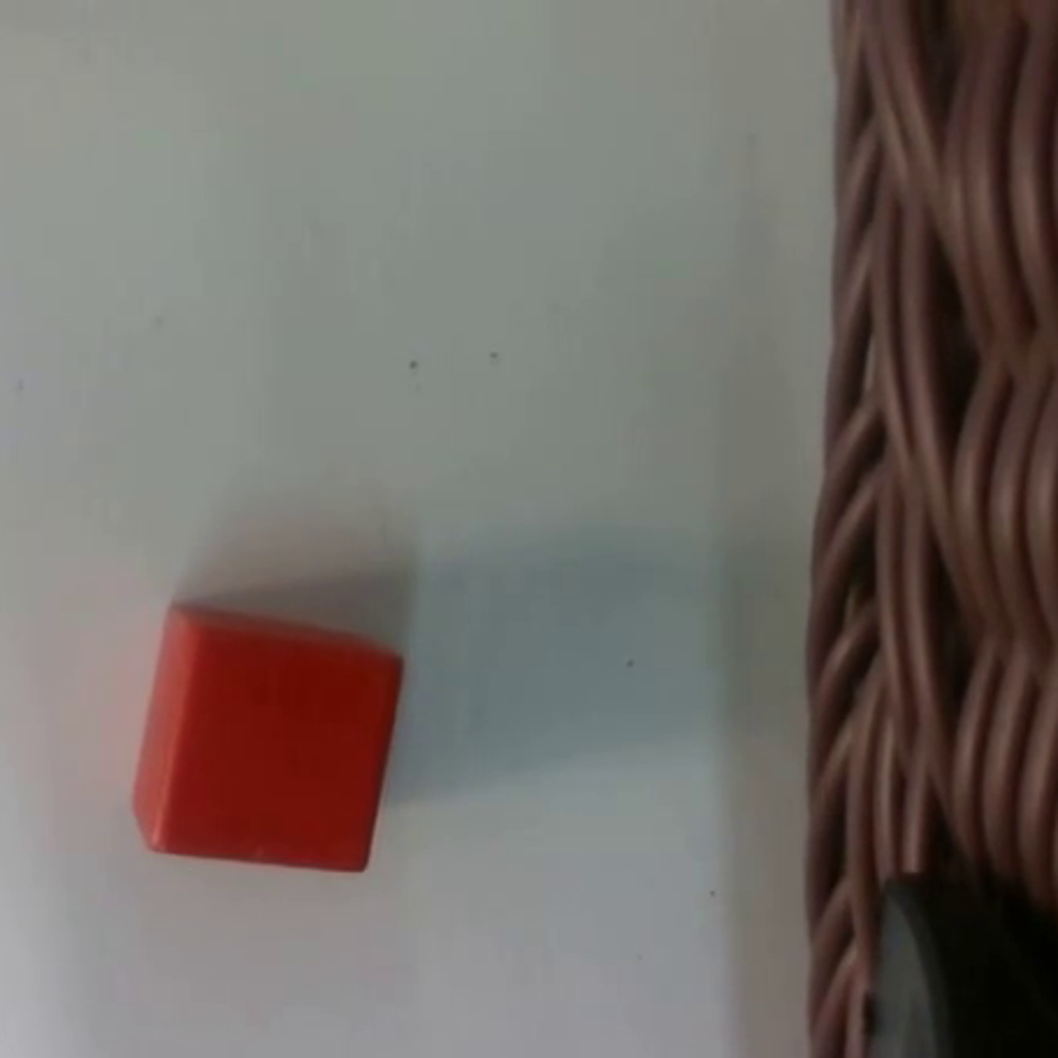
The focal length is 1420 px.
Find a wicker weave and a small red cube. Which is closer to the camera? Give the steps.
Wicker weave: pixel (1026, 465), depth ≈ 13.6 cm
Small red cube: pixel (270, 738), depth ≈ 18.7 cm
Depths: 13.6 < 18.7
Closer to the camera: wicker weave
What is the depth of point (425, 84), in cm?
21.1
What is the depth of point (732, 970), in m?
0.238
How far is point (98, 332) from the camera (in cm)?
19.8
